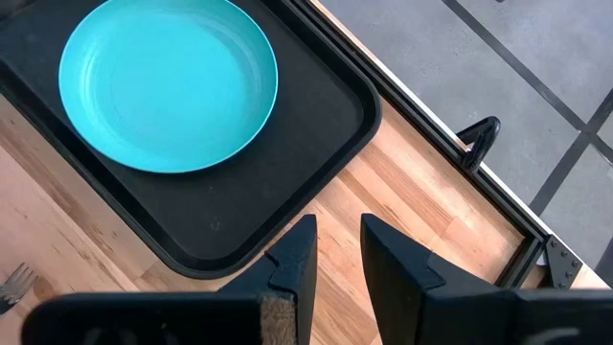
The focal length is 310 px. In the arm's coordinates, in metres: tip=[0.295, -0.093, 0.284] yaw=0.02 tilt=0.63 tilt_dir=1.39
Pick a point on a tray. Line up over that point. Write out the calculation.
Tray: at (205, 215)
Spot straight below the gripper: (287, 245)
Error right in the image ≈ -0.102 m
Error up in the image ≈ 0.036 m
Image right, in the arm's axes = (cos(yaw), sin(yaw)) = (cos(0.02), sin(0.02)) = (1.000, 0.020)
Image up, in the arm's axes = (-sin(yaw), cos(yaw)) = (-0.020, 1.000)
Move = error right × image right + error up × image up = -0.102 × (1.000, 0.020) + 0.036 × (-0.020, 1.000) = (-0.103, 0.034) m
New position = tip + move = (0.295, -0.093) + (-0.103, 0.034) = (0.192, -0.059) m
Distance to move = √((-0.103)² + 0.034²) = 0.108 m
Lined up before the move (within 0.02 m)? 0.108 ≥ 0.02, so no
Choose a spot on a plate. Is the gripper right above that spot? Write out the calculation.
Plate: at (169, 77)
Spot straight below the gripper: (287, 245)
Error right in the image ≈ -0.163 m
Error up in the image ≈ 0.216 m
Image right, in the arm's axes = (cos(yaw), sin(yaw)) = (cos(0.02), sin(0.02)) = (1.000, 0.020)
Image up, in the arm's axes = (-sin(yaw), cos(yaw)) = (-0.020, 1.000)
Move = error right × image right + error up × image up = -0.163 × (1.000, 0.020) + 0.216 × (-0.020, 1.000) = (-0.167, 0.213) m
New position = tip + move = (0.295, -0.093) + (-0.167, 0.213) = (0.128, 0.120) m
Distance to move = √((-0.167)² + 0.213²) = 0.271 m
Lined up (within 0.02 m)? 0.271 ≥ 0.02, so no
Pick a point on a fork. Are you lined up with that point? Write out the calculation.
Fork: at (15, 287)
Spot straight below the gripper: (287, 245)
Error right in the image ≈ -0.292 m
Error up in the image ≈ -0.045 m
Image right, in the arm's axes = (cos(yaw), sin(yaw)) = (cos(0.02), sin(0.02)) = (1.000, 0.020)
Image up, in the arm's axes = (-sin(yaw), cos(yaw)) = (-0.020, 1.000)
Move = error right × image right + error up × image up = -0.292 × (1.000, 0.020) + (-0.045) × (-0.020, 1.000) = (-0.291, -0.051) m
New position = tip + move = (0.295, -0.093) + (-0.291, -0.051) = (0.004, -0.144) m
Distance to move = √((-0.291)² + (-0.051)²) = 0.295 m
Lined up (within 0.02 m)? 0.295 ≥ 0.02, so no
